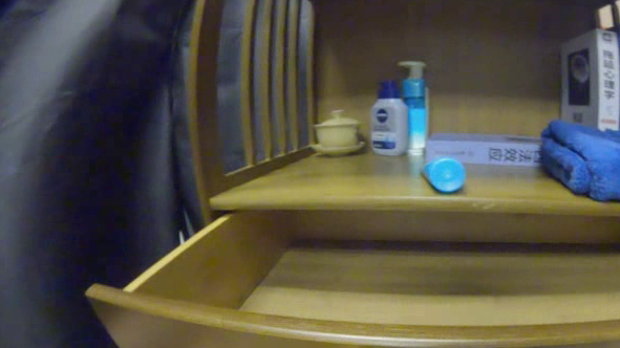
Question: The dark printed cardboard box at (x=601, y=78) and the saucer at (x=340, y=150): which one is nearer to the camera?
Answer: The dark printed cardboard box

Question: How far is the small blue cylinder at (x=445, y=174) away from the dark printed cardboard box at (x=601, y=78)?
Answer: About 12 inches

Question: how far away is pixel (x=302, y=334) from the flat pale box at (x=485, y=150)
Answer: About 15 inches

Question: the camera and the small blue cylinder at (x=445, y=174) more than 5 inches apart?
Answer: Yes

Question: The saucer at (x=340, y=150) and the table at (x=341, y=192): distance?
Answer: About 9 inches

Question: Find the distance between the table at (x=341, y=192) and the camera.
Answer: About 13 inches

Question: Let me know the depth of the flat pale box at (x=485, y=150).
Answer: About 16 inches

